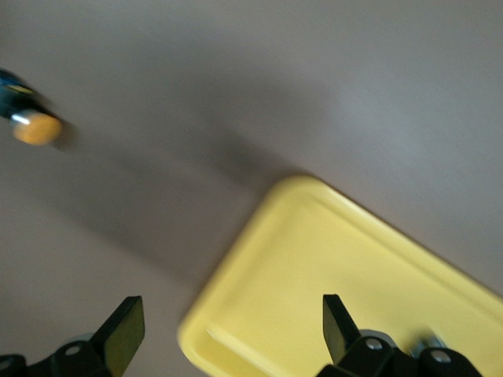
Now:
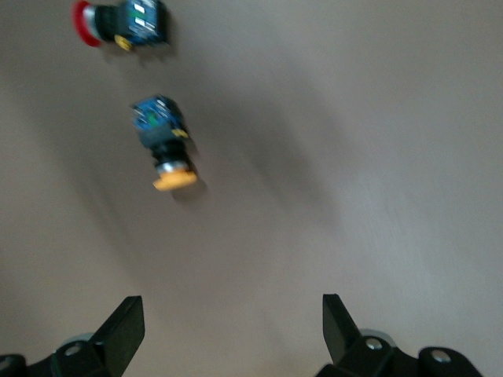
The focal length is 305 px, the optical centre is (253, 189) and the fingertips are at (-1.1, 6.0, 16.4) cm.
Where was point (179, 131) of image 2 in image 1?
[17, 88]
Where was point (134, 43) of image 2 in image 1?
out of view
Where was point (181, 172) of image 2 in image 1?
[39, 121]
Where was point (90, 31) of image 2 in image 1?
out of view
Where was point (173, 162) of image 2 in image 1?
[21, 112]
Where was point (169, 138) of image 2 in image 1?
[12, 99]
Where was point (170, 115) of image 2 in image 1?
[3, 80]
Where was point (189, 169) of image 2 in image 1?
[48, 116]
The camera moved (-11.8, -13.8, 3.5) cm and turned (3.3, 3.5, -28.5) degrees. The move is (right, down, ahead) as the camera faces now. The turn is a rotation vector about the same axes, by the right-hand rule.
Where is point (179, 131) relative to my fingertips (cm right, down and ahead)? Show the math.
In image 1: (17, 88)
Lens distortion: small
With the camera's turn undone = (17, 88) rotated by (-3.3, -3.5, 28.5) degrees = (69, -3)
Disparity in y = -3 - 131 = -134 px
Pixels from centre = -3 - 189 = -192 px
Depth = (focal length · move down - pixels from centre · move ahead) / disparity = (305 · (-13.8) - (-192) · 3.5) / (-134) = (-4209 - (-672)) / (-134) = -3537 / (-134) = 26.4 cm
Right of the camera = (x - centre x) · depth / focal length = (179 - 253) · 26.4 / 305 = -6.4 cm
Down from the camera = (y - centre y) · depth / focal length = (131 - 189) · 26.4 / 305 = -5.0 cm
From the fingertips = (right, down, depth) - fingertips = (-6.4, -5.0, 26.4) - (-1.1, 6.0, 16.4) = (-5.3, -11.0, 10.0) cm
Between the fingers? no
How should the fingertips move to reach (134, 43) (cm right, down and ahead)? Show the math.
In image 1: out of view, so can't triangulate
Estimated depth ≈ 27.9 cm
Right of the camera ≈ -11.0 cm
Down from the camera ≈ -13.5 cm
From the fingertips = (right, down, depth) - fingertips = (-11.0, -13.5, 27.9) - (-1.1, 6.0, 16.4) = (-9.9, -19.5, 11.5) cm
Between the fingers? no
